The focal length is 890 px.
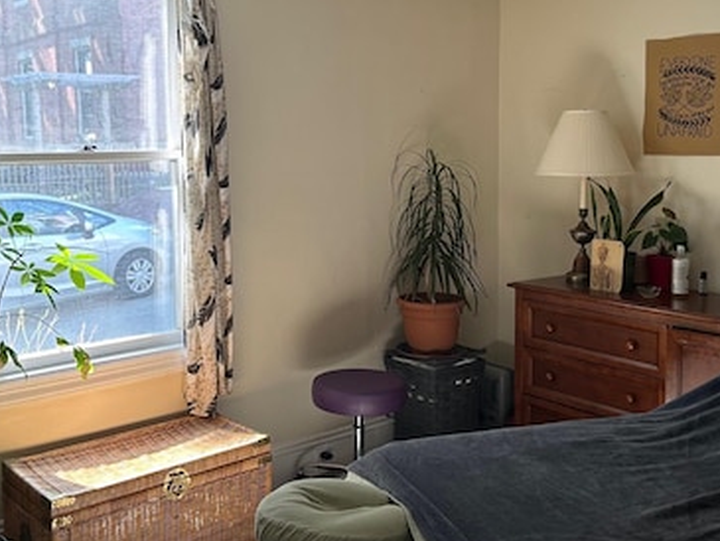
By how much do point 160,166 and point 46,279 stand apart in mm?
604

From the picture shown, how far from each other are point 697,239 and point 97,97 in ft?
8.25

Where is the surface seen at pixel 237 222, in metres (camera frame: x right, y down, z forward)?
(-0.50, -0.20, 3.59)

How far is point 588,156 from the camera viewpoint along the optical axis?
12.1ft

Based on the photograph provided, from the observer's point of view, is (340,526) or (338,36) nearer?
(340,526)

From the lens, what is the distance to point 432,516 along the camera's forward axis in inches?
78.0

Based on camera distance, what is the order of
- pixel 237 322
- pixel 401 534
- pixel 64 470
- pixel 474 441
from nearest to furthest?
pixel 401 534
pixel 474 441
pixel 64 470
pixel 237 322

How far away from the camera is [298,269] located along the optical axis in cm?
384

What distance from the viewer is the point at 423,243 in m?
4.12

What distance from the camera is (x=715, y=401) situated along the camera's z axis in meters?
2.51

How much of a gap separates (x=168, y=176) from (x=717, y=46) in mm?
2288

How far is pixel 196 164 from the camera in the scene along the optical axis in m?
3.32

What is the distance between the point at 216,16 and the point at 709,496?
94.6 inches

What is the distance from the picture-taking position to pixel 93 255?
3240 millimetres

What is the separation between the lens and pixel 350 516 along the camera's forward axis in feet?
6.69

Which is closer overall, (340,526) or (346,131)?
(340,526)

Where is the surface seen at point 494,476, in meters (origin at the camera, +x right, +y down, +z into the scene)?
(0.32, 0.49, 2.16)

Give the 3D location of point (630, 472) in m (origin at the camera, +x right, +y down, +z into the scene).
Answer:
(0.66, 0.49, 2.20)

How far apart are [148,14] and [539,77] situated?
1.96 metres

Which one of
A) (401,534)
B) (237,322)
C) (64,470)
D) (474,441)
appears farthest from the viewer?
(237,322)

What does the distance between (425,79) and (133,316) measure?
5.86ft

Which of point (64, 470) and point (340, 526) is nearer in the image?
point (340, 526)

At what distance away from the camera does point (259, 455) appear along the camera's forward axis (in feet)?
10.7
